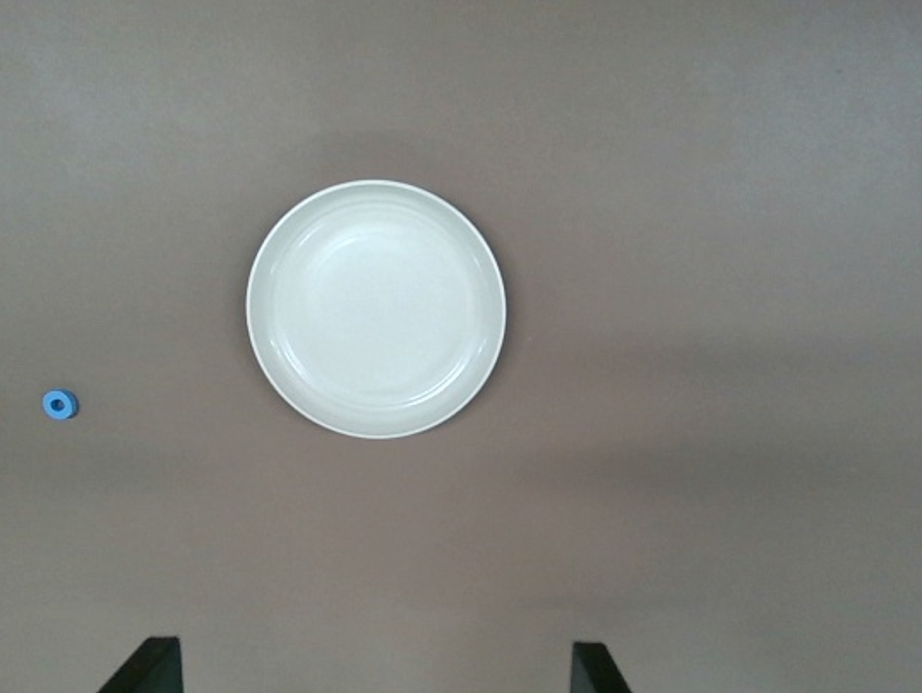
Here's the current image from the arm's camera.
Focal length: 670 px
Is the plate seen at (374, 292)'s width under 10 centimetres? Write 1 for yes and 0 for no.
0
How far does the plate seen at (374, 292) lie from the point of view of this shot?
approximately 52.5 centimetres
